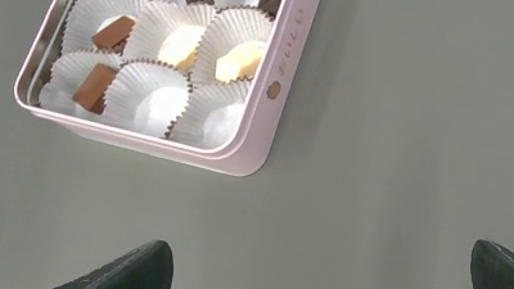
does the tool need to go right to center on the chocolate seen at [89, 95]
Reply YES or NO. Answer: NO.
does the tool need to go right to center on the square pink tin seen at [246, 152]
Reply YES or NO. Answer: NO.
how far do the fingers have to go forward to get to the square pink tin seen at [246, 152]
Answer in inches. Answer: 5.9 inches.
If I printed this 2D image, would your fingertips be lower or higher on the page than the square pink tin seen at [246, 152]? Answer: Lower.
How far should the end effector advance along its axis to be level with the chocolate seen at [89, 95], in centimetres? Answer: 21.9 centimetres.
